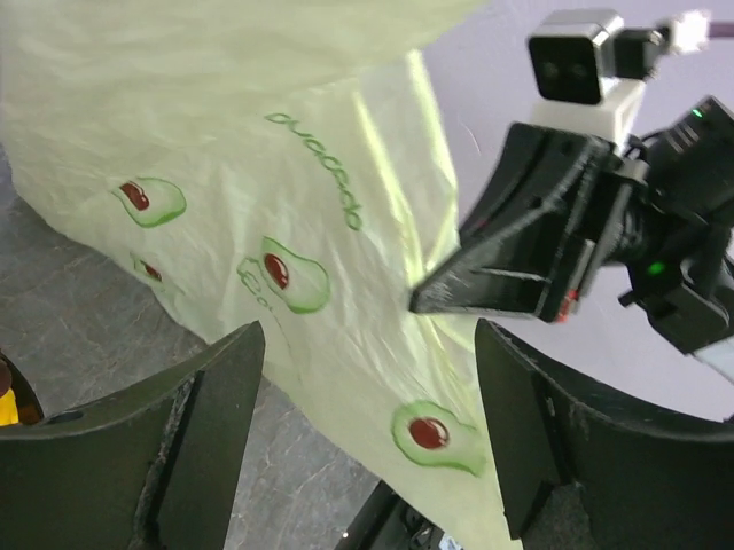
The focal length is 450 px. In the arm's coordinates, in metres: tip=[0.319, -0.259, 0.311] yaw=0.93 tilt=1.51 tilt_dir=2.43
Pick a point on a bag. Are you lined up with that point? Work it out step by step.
Bag: pixel (294, 212)
Spot straight below the gripper: (75, 466)
Offset right in the image ≈ 0.002 m
Offset up in the image ≈ 0.093 m
Image right, in the arm's axes = (cos(yaw), sin(yaw)) = (cos(0.93), sin(0.93)) = (0.598, 0.802)
Image up, in the arm's axes = (-sin(yaw), cos(yaw)) = (-0.802, 0.598)
Move = offset right · image right + offset up · image up = 0.002 · (0.598, 0.802) + 0.093 · (-0.802, 0.598) = (-0.073, 0.057) m
Goal = tip + move = (0.319, -0.259) + (-0.073, 0.057) = (0.246, -0.202) m
Distance to move = √((-0.073)² + 0.057²) = 0.093 m
Lined up (within 0.02 m)? 0.093 ≥ 0.02, so no
